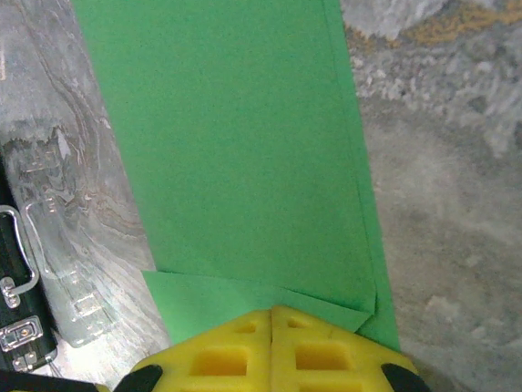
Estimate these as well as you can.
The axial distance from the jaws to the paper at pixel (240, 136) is 0.016 metres.
